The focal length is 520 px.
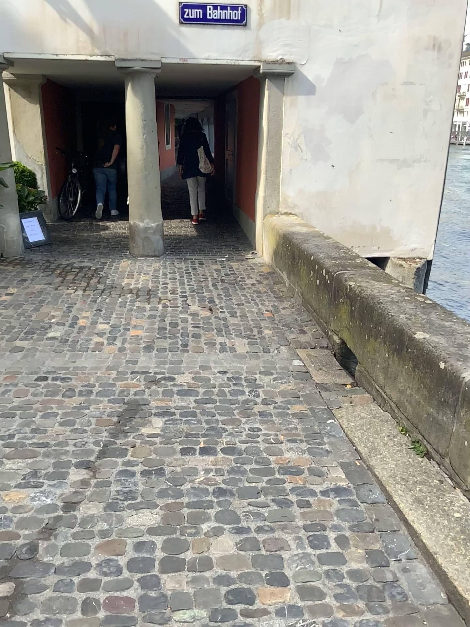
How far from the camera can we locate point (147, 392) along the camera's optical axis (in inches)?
130

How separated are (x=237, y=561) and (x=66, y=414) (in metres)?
1.43

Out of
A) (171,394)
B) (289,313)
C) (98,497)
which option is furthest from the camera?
(289,313)

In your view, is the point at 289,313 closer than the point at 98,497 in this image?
No

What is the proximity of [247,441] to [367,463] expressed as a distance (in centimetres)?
64

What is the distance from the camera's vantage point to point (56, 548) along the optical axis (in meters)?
2.03

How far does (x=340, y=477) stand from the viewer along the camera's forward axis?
8.36 ft

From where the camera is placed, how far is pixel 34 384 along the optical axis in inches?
131

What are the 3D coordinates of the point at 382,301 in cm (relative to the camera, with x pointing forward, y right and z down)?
(330, 93, -3)

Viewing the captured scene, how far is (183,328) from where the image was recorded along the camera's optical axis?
4.30 meters

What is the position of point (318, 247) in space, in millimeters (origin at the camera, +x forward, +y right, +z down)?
(4566, 736, -517)

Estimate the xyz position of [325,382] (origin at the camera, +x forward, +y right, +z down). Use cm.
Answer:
(358, 63, 52)

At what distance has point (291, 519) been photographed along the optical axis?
7.44 feet

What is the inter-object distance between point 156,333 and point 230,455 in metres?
1.70

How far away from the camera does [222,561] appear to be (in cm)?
201

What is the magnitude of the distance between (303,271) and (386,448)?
2.33 meters

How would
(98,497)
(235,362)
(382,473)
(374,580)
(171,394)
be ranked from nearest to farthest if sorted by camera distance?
1. (374,580)
2. (98,497)
3. (382,473)
4. (171,394)
5. (235,362)

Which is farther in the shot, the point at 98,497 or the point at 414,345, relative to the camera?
the point at 414,345

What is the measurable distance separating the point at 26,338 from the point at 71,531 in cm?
227

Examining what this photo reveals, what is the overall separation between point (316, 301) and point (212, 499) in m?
2.57

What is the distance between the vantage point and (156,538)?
6.88ft

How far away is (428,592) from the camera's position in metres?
1.90

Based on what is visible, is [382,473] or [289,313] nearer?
[382,473]
